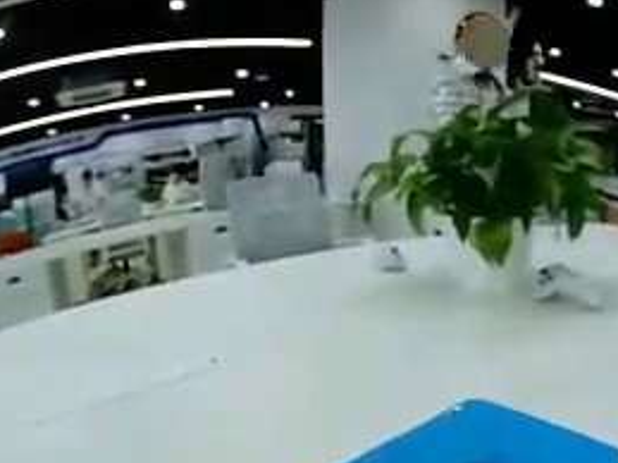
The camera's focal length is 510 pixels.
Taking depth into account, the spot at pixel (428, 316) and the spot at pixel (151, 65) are 5.2 m apart.
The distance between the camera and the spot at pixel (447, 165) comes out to 0.7 m.
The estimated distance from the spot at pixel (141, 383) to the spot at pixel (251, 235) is 1.8 m.
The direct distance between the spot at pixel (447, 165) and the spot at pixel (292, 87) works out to 5.0 m.
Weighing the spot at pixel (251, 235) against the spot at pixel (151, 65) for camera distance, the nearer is the spot at pixel (251, 235).
